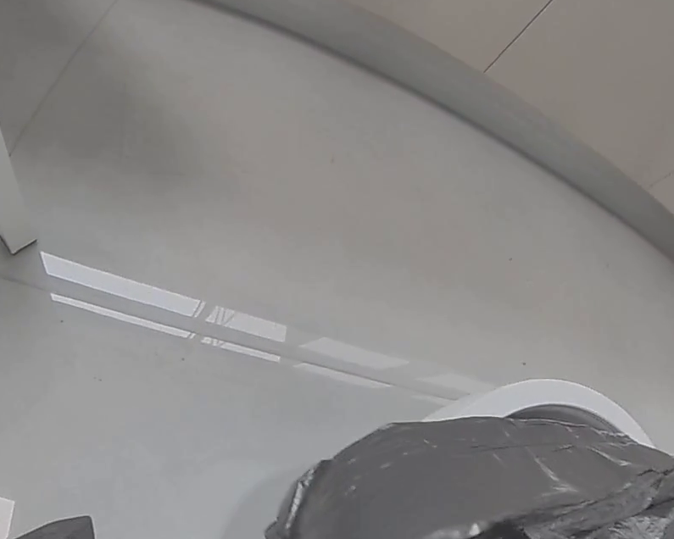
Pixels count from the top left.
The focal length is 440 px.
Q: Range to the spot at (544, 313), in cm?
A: roughly 58.3cm
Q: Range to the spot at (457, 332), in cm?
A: roughly 49.0cm
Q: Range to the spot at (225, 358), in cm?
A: roughly 35.8cm
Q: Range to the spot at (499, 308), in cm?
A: roughly 54.2cm
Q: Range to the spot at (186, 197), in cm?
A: roughly 40.7cm
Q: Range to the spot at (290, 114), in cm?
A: roughly 51.8cm
